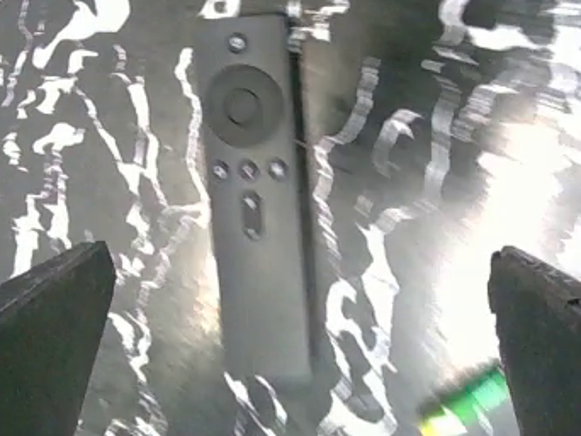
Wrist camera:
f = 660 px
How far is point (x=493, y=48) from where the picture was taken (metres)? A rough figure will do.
0.25 m.
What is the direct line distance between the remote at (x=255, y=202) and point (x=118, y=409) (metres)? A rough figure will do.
0.13 m.
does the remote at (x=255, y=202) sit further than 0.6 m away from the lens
No.
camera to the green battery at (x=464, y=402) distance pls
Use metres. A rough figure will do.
0.28 m.
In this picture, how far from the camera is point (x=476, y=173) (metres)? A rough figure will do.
0.26 m.
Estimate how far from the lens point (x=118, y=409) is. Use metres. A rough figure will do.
0.32 m.
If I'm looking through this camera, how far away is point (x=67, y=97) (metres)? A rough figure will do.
0.29 m.
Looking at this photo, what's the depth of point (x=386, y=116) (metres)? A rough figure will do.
0.26 m.
